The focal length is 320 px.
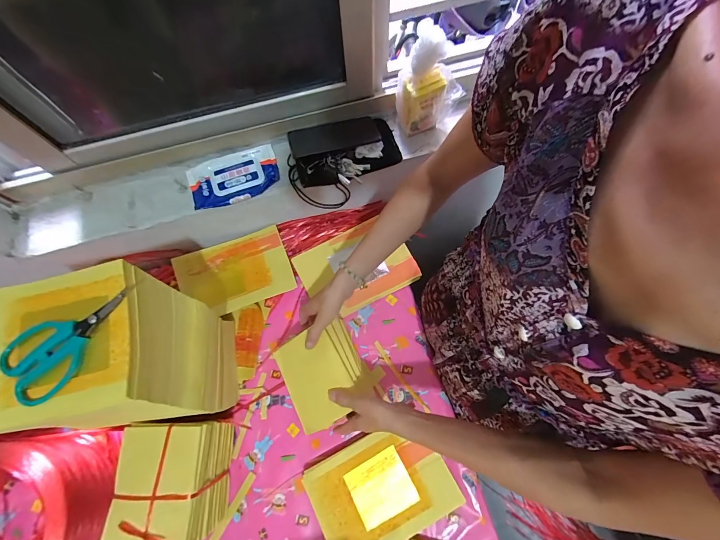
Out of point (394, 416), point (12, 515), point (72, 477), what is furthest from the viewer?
point (12, 515)

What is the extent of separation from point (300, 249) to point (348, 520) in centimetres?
50.3

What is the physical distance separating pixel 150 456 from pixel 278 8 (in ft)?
3.260

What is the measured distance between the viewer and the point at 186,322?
48.6 cm

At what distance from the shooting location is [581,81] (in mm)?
201

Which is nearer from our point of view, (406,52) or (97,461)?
(97,461)

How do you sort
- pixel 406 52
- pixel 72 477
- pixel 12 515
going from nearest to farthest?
pixel 72 477 → pixel 12 515 → pixel 406 52

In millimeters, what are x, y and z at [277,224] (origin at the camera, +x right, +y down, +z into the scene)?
(-184, -101, 717)

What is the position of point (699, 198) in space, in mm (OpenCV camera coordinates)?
(162, -34, 153)

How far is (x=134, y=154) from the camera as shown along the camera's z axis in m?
0.578

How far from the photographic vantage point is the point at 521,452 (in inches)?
14.13

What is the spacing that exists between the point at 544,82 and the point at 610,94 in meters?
0.048

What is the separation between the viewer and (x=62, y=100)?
35.81 inches

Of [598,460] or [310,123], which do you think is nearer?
[598,460]

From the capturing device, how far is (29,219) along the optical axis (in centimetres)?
63.1

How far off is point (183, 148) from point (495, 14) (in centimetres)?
137.1

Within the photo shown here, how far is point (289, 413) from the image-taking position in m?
0.614

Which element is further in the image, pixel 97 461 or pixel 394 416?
pixel 97 461

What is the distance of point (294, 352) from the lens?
588mm

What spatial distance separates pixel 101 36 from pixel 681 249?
1.124 meters

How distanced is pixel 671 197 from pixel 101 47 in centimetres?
113.3

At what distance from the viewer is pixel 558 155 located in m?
0.219

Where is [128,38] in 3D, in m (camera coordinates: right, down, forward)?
(-0.559, -0.559, 0.777)
